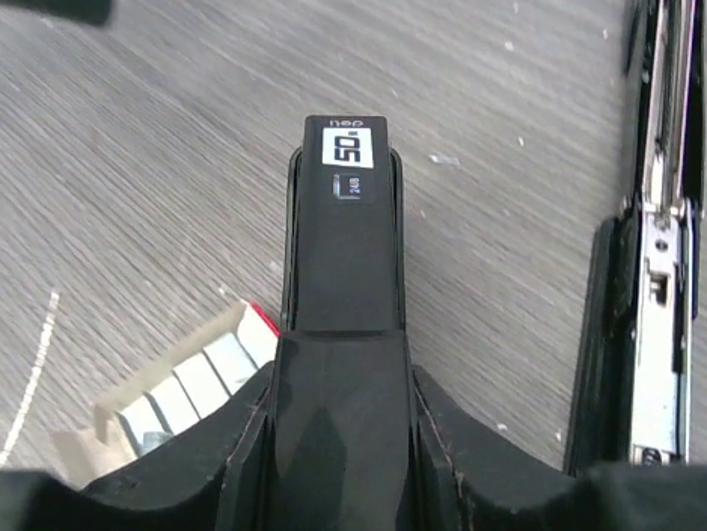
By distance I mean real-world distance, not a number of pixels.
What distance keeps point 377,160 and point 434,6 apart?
17.0cm

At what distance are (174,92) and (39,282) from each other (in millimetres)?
110

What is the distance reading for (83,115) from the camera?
292mm

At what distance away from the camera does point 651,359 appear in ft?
0.570

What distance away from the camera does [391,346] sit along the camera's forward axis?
117mm

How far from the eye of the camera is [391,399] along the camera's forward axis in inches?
4.28

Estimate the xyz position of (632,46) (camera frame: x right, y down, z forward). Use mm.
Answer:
(117, -92, 254)

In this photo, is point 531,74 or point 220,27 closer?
point 531,74

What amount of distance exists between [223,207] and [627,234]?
0.520 feet

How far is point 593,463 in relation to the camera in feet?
0.587

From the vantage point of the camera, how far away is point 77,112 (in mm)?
293

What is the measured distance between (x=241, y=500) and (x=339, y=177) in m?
0.087

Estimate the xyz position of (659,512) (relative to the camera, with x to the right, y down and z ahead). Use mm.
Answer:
(18, 14, 33)

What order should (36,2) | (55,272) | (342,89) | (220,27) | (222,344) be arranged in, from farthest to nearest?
(220,27) > (342,89) > (55,272) > (222,344) > (36,2)

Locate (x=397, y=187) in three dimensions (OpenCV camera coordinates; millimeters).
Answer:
(12, -20, 160)

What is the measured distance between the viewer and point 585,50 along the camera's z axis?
0.269 m

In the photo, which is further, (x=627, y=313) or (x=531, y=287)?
(x=531, y=287)

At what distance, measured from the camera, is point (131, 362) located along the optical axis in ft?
0.744

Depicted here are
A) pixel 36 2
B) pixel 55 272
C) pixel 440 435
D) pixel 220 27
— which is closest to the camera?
pixel 440 435

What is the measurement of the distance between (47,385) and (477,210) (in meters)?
0.182

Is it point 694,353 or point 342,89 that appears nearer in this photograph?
point 694,353

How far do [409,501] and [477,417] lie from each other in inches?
4.30

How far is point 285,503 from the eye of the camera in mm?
98
